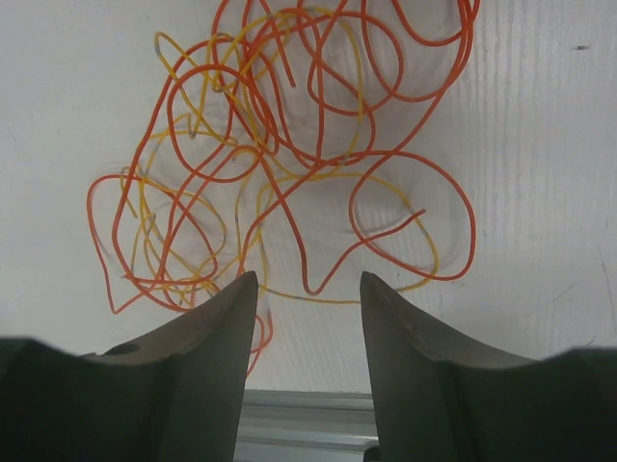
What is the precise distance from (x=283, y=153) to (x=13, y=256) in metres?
0.228

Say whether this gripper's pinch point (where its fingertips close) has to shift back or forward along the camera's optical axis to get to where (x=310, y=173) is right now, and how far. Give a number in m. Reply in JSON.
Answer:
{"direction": "forward", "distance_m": 0.052}

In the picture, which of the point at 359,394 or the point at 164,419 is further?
the point at 359,394

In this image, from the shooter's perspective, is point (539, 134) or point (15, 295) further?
point (15, 295)

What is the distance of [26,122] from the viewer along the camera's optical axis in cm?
22.8

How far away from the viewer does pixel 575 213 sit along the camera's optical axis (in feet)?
0.613

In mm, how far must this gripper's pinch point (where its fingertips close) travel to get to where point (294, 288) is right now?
90

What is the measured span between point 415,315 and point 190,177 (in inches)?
6.49

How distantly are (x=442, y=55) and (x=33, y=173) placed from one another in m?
0.253

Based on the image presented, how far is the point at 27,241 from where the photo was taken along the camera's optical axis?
26.7 centimetres

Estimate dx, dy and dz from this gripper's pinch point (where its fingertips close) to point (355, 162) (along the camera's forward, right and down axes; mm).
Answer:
(43, 22, -52)

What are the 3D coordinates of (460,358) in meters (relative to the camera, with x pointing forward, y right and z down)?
(0.065, 0.025, 0.022)

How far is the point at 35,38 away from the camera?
207 mm

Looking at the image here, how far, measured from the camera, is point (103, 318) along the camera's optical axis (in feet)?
0.931

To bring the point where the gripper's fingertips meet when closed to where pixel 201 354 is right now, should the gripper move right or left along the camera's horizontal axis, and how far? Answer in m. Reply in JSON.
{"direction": "left", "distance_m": 0.021}

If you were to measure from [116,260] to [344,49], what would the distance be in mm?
199

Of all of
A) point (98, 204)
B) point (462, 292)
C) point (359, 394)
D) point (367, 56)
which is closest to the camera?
point (367, 56)

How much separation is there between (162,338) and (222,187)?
14.7 cm

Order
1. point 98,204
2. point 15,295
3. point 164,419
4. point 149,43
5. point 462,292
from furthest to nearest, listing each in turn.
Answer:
point 15,295
point 98,204
point 462,292
point 149,43
point 164,419

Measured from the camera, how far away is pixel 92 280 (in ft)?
0.886

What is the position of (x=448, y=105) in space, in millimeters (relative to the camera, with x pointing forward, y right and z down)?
(178, 62, -58)

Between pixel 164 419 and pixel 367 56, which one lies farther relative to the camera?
pixel 367 56

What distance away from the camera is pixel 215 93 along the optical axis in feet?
0.645

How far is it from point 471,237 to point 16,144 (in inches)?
10.94

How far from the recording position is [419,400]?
0.222ft

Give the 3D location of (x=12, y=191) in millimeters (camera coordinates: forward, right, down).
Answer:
(252, -204, -25)

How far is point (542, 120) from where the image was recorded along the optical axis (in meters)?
0.174
